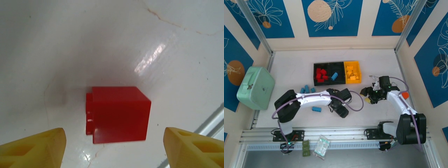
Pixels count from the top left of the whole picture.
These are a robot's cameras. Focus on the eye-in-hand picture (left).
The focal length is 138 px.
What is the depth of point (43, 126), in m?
0.12
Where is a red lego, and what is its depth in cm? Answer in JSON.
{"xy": [119, 113], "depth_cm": 9.0}
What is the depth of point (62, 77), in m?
0.11
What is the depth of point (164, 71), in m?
0.12
